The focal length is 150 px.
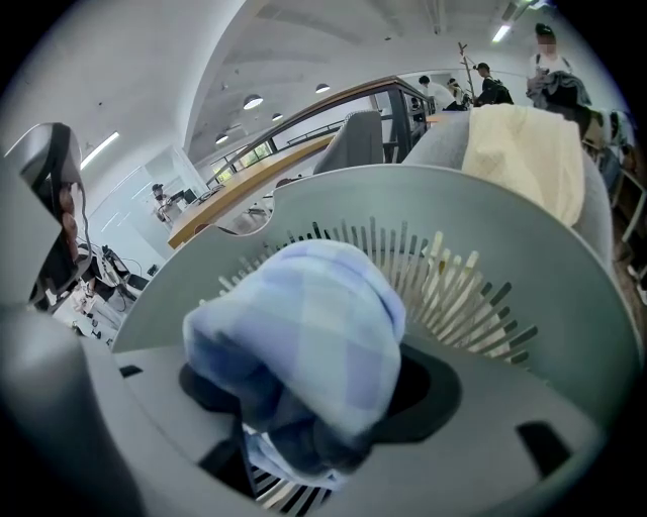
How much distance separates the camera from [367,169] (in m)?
0.135

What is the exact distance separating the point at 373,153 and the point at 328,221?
0.532m

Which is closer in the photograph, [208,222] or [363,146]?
[208,222]

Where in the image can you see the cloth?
[303, 323]

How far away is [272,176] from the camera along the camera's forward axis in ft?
1.420

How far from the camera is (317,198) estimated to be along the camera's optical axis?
7.16 inches

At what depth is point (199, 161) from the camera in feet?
13.630

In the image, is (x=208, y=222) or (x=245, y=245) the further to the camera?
(x=208, y=222)

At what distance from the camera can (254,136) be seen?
17.340ft

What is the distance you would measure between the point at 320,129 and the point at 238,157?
5835mm

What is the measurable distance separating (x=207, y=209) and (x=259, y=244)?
22.4 cm

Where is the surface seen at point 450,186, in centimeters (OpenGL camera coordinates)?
(10.8, 5.8, -9.5)

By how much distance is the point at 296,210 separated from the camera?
199mm

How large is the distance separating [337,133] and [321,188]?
0.334 m

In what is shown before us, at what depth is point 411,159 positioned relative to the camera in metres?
0.187

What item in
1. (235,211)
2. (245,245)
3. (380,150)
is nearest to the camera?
(245,245)

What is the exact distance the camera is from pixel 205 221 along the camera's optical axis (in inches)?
12.45

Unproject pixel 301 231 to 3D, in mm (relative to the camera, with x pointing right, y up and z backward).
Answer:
(-25, 38, -222)
